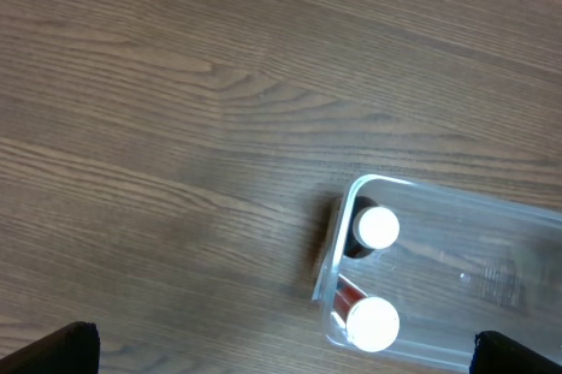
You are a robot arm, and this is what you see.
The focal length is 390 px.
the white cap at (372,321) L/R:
Right
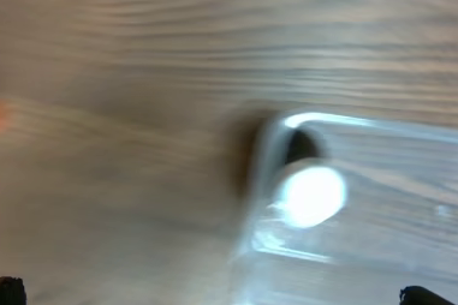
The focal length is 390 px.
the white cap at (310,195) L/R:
Right
